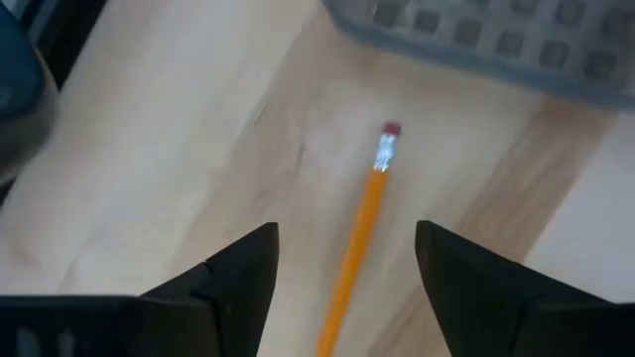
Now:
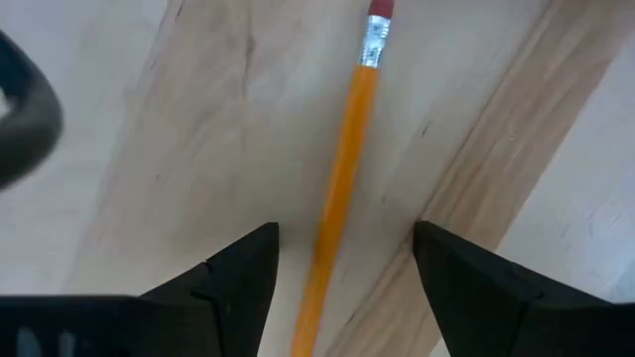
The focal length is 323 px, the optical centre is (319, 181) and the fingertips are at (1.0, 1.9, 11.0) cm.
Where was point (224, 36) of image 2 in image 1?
[284, 140]
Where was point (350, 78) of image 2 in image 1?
[367, 176]
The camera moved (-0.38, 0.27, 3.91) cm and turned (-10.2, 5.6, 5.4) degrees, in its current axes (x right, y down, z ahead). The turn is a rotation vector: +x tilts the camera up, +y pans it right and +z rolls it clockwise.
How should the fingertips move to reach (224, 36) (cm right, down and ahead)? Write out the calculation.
In image 1: (284, 140)
Lens distortion: small
Corrected for the turn = (284, 140) rotated by (10.2, -5.6, -5.4) degrees = (243, 84)
Parallax in y = 84 - 36 = 48 px
Pixels from centre = 84 - 181 = -97 px
Depth = (focal length * move down - pixels from centre * move ahead) / parallax = (323 * 0.27 - (-97) * 3.91) / 48 = (87.21 - (-379.27)) / 48 = 466.48 / 48 = 9.7 cm
Right of the camera = (x - centre x) * depth / focal length = (224 - 319) * 9.7 / 323 = -2.9 cm
Down from the camera = (y - centre y) * depth / focal length = (36 - 181) * 9.7 / 323 = -4.4 cm
Offset = (right, down, depth) - fingertips = (-2.9, -4.4, 9.7) - (1.0, 1.9, 11.0) = (-3.9, -6.3, -1.3) cm
If I closed now, would that point be between the fingertips? no
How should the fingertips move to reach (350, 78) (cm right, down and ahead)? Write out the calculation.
In image 1: (367, 176)
Lens distortion: small
Corrected for the turn = (367, 176) rotated by (10.2, -5.6, -5.4) degrees = (332, 115)
Parallax in y = 115 - 78 = 37 px
Pixels from centre = 115 - 181 = -66 px
Depth = (focal length * move down - pixels from centre * move ahead) / parallax = (323 * 0.27 - (-66) * 3.91) / 37 = (87.21 - (-258.06)) / 37 = 345.27 / 37 = 9.3 cm
Right of the camera = (x - centre x) * depth / focal length = (350 - 319) * 9.3 / 323 = 0.9 cm
Down from the camera = (y - centre y) * depth / focal length = (78 - 181) * 9.3 / 323 = -3.0 cm
Offset = (right, down, depth) - fingertips = (0.9, -3.0, 9.3) - (1.0, 1.9, 11.0) = (-0.1, -4.9, -1.7) cm
If I closed now, would that point be between the fingertips? no
